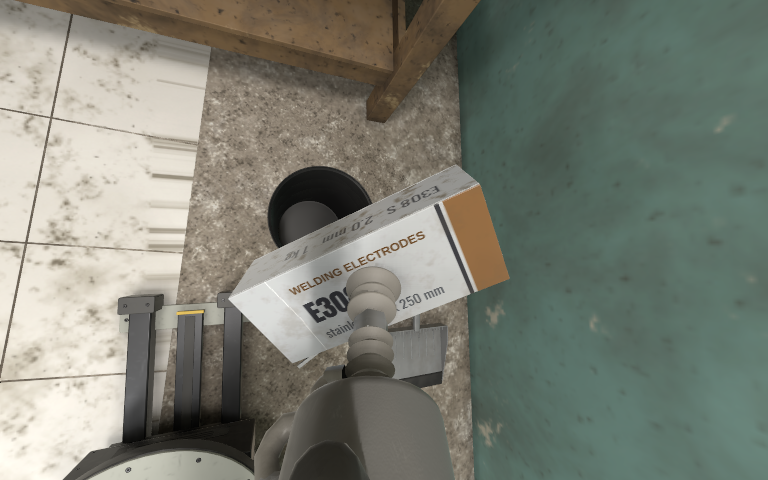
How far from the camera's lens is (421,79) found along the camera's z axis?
1.071 meters

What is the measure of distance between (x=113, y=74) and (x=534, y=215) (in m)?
1.197

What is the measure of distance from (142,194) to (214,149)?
0.214 metres

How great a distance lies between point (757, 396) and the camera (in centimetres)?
42.5

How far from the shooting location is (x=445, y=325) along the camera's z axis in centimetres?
96.9

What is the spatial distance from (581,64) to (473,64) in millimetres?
466

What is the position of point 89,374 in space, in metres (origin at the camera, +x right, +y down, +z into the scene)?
(-0.699, 0.319, 0.652)

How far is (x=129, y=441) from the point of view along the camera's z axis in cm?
64.0

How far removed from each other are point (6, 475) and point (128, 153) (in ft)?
2.481

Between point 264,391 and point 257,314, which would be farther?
point 264,391

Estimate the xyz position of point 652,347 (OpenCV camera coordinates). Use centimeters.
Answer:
(53.1, 21.2, 54.3)

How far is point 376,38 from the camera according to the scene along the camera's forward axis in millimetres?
731

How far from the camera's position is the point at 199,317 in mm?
720

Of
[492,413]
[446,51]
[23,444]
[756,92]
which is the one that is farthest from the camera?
[446,51]

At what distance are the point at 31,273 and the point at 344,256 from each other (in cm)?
94.8

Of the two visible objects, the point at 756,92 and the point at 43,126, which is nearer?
the point at 756,92

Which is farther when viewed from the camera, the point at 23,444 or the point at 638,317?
the point at 23,444

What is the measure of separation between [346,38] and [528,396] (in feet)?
3.629

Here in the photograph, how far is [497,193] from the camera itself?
3.047 feet

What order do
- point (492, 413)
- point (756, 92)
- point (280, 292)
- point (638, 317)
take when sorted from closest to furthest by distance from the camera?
point (280, 292) → point (756, 92) → point (638, 317) → point (492, 413)

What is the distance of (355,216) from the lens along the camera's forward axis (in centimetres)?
13.3

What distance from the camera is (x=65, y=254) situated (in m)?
0.654

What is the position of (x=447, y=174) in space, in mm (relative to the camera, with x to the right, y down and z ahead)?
(29, -30, 124)
